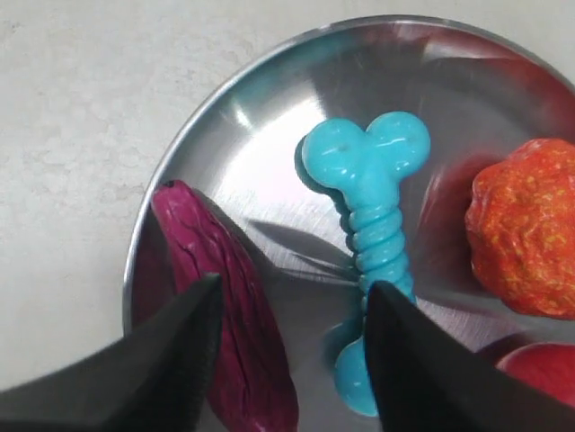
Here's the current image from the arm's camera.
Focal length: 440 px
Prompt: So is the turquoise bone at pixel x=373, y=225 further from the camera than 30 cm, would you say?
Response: No.

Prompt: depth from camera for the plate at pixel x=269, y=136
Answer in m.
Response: I'd say 0.212 m.

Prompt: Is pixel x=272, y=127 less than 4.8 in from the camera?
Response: No.

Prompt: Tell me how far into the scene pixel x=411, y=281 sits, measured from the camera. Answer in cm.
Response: Somewhere near 20.5 cm.

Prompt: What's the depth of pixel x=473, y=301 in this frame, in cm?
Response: Looks like 22.7 cm.

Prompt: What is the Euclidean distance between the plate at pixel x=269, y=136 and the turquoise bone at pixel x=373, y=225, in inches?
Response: Roughly 2.5 in in a straight line.

